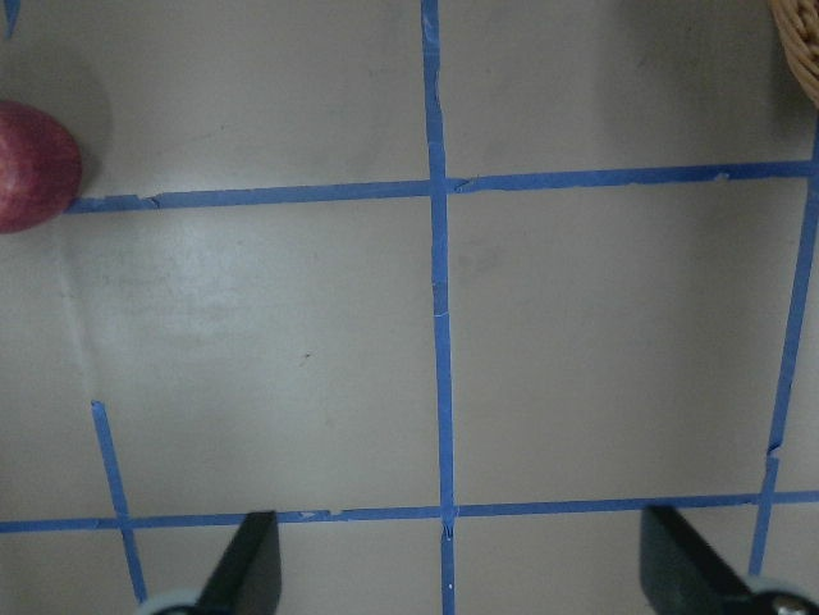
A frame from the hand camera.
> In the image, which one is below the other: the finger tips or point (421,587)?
Point (421,587) appears below the finger tips in the image.
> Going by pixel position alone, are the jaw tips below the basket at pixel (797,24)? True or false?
True.
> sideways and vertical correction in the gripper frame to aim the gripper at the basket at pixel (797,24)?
Move the gripper 170 mm right and 177 mm up.
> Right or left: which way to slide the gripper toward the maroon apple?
Left, as far as I can tell.
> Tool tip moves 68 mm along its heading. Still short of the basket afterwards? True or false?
True.
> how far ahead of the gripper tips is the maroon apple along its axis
Approximately 180 mm.
